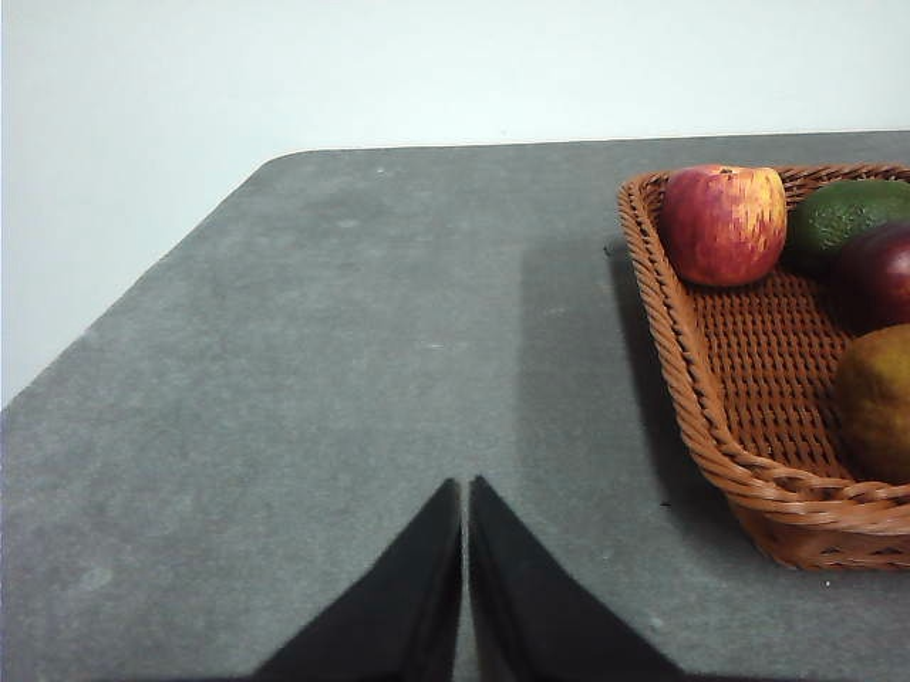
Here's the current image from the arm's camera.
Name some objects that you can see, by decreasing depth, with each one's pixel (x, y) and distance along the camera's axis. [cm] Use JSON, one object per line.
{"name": "green avocado", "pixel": [836, 212], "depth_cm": 36.5}
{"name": "red apple", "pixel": [721, 225], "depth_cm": 35.4}
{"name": "brown wicker basket", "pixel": [748, 372], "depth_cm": 32.1}
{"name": "red apple", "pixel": [870, 273], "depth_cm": 32.0}
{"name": "brown round fruit", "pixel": [872, 378], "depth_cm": 24.8}

